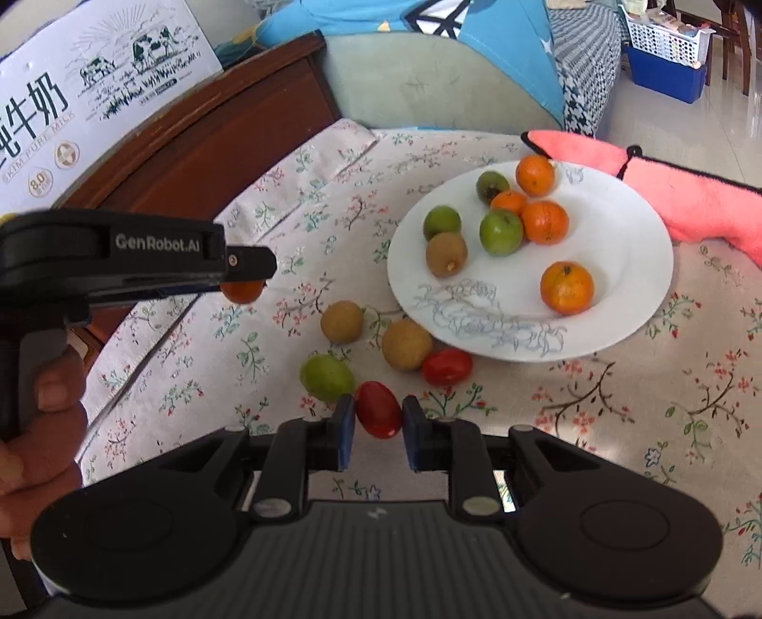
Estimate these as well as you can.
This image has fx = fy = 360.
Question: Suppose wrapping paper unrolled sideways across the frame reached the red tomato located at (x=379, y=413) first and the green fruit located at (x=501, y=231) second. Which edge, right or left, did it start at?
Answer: left

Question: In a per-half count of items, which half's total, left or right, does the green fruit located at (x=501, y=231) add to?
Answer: right

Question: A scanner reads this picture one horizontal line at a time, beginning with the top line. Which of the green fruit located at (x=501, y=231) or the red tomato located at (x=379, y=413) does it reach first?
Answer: the green fruit

